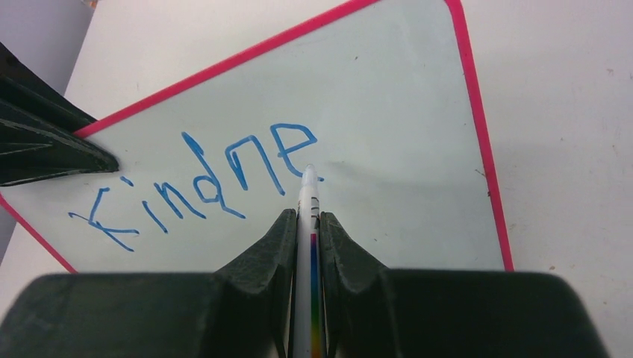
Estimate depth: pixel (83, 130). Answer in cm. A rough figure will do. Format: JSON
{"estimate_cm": 21}

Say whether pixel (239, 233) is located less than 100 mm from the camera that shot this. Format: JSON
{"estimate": false}

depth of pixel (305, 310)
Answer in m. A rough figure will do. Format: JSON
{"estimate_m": 0.10}

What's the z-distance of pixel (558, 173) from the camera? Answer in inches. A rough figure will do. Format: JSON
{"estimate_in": 12}

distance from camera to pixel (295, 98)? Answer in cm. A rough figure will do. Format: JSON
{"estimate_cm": 19}

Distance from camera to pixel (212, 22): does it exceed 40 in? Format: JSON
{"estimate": false}

